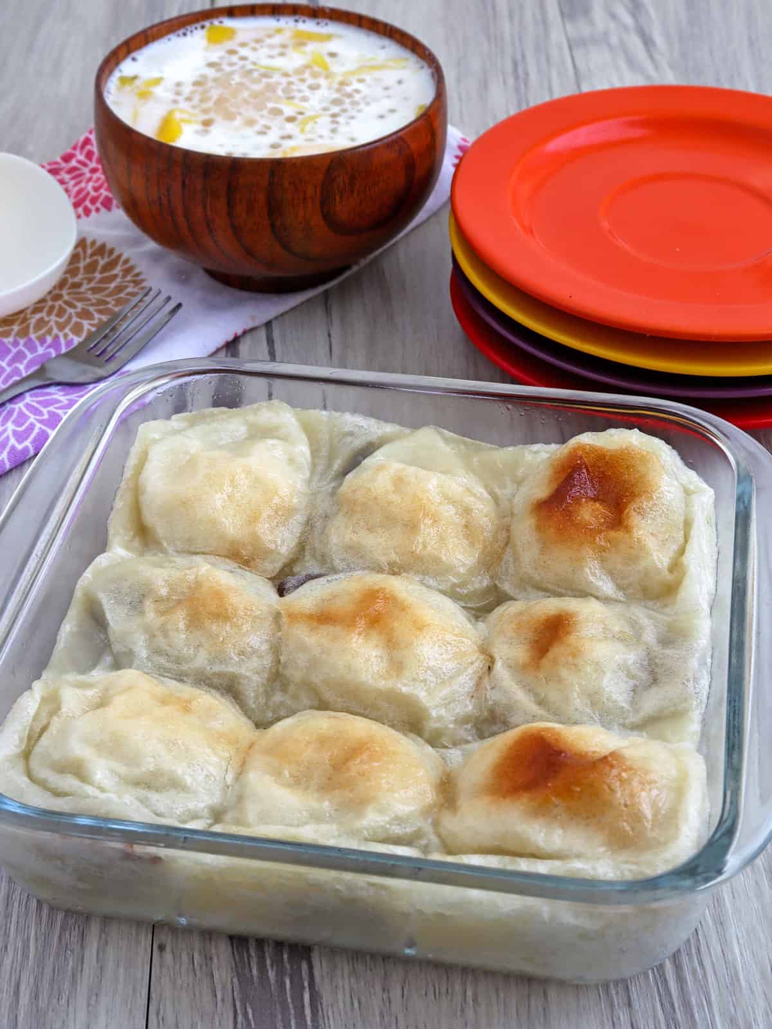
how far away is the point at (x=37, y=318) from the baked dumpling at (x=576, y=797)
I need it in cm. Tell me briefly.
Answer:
They're about 30.0 centimeters apart.
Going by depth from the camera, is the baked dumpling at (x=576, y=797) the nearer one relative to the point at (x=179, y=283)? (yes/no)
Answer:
Yes.
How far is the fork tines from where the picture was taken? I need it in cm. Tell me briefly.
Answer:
The depth is 63.6 centimeters.
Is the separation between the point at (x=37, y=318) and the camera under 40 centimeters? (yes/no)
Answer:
No.
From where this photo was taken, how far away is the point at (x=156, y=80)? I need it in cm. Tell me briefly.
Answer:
Close to 64.6 centimeters.
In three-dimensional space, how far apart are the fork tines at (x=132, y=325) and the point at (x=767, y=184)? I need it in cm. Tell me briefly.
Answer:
Roughly 23.2 centimeters in a straight line.
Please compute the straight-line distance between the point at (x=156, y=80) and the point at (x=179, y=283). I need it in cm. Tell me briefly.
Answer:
approx 7.2 centimeters
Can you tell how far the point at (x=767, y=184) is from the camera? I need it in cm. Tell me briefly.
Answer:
That's 64.7 centimeters.
